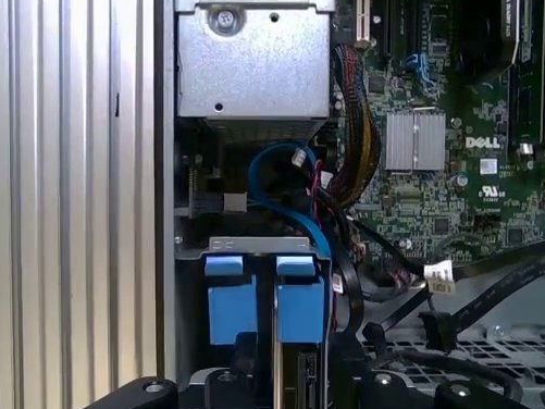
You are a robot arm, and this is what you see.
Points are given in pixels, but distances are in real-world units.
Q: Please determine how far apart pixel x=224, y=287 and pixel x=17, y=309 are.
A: It's about 242 millimeters.
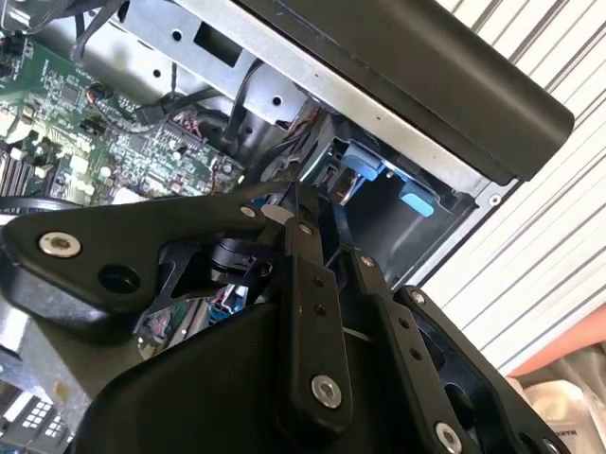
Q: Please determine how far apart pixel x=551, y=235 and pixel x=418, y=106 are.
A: It's about 290 millimeters.
